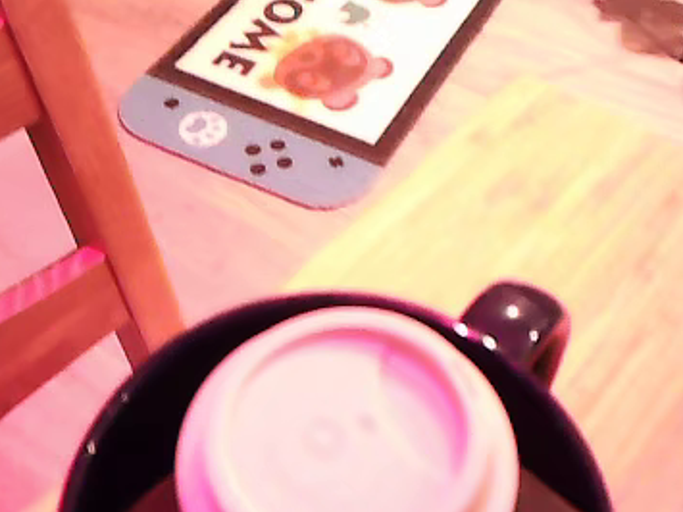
Q: What is the Euclidean distance between the doormat at (326,33) and the spot at (583,503)? A rough figure will do.
A: 147 cm
Q: Let me know whether the spot at (318,4) is farther from the camera than 400 cm. Write 1 for yes and 0 for no.
A: 0
Q: Estimate how far the spot at (551,131) lies from the spot at (337,272) in the physical scene. A rough figure will do.
A: 10 cm
Q: Does the doormat at (326,33) lie farther from the camera than the spot at (337,272)? Write 1 for yes and 0 for no.
A: 1
Q: I'd like to know how much farther the spot at (43,239) is than the spot at (551,131) from where the camera is. A rough figure will do.
A: 91 cm
Q: Which sits further from the lens, the spot at (583,503) or the spot at (308,112)?
A: the spot at (308,112)
Q: Depth estimate for the spot at (241,133), please. A rough figure will do.
A: 137 cm
Q: What distance is there between the spot at (241,133) and the spot at (43,239)? A rough figure will do.
A: 35 cm
